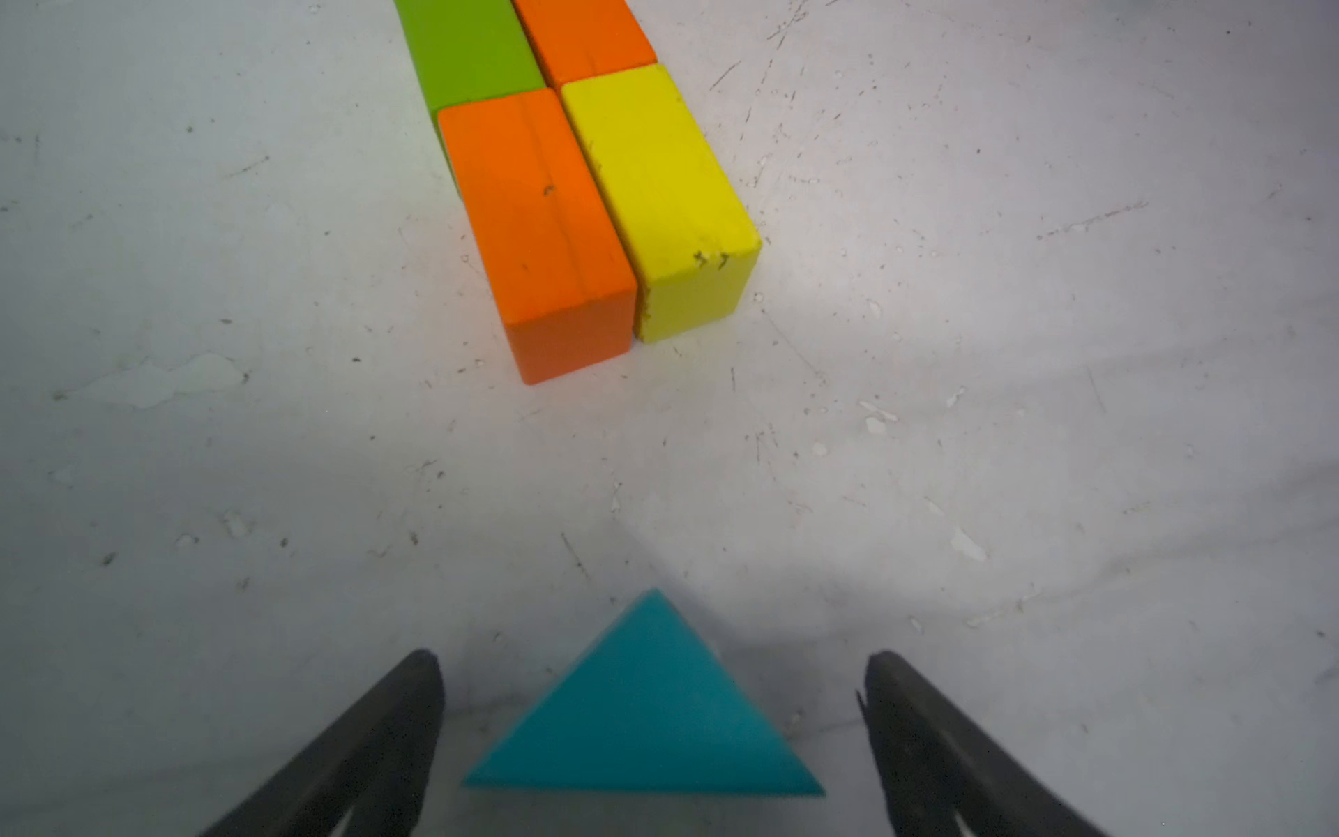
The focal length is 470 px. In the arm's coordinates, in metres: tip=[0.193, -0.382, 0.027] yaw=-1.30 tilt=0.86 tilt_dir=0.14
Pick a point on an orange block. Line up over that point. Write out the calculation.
Orange block: pixel (540, 231)
Going straight down, the gripper lands at: (651, 672)
Gap right in the image ~ -0.030 m
Gap up in the image ~ 0.084 m
Image right, in the arm's axes = (cos(yaw), sin(yaw)) = (cos(-1.30), sin(-1.30)) = (0.267, -0.964)
Image up, in the arm's axes = (-sin(yaw), cos(yaw)) = (0.964, 0.267)
Move = gap right * image right + gap up * image up = -0.030 * (0.267, -0.964) + 0.084 * (0.964, 0.267) = (0.073, 0.051) m
New position = tip + move = (0.193, -0.382) + (0.073, 0.051) = (0.266, -0.331) m
Length of the move = sqrt(0.073**2 + 0.051**2) = 0.089 m
Lined up before moving (within 0.02 m)? 0.089 >= 0.02, so no
